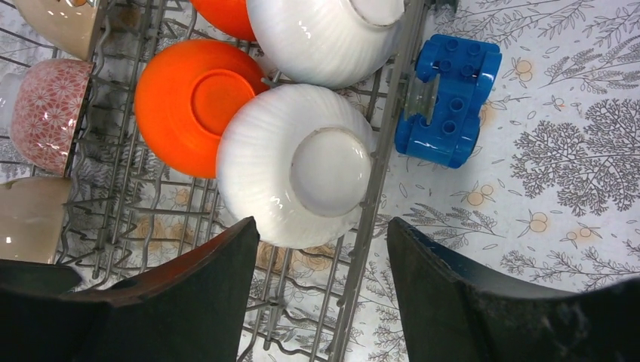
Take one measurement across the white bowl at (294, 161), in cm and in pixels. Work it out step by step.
Physical size ≈ 10.5 cm
Edge pixels: (277, 245), (309, 85)
Size in the image = sqrt((309 - 277)^2 + (245 - 85)^2) = 163 px
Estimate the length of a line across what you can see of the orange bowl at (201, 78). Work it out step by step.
Physical size ≈ 9.8 cm
Edge pixels: (159, 157), (227, 44)
Size in the image = sqrt((227 - 159)^2 + (157 - 44)^2) = 132 px
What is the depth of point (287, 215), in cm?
19.3
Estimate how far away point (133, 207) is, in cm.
33.6
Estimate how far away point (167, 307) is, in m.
0.066
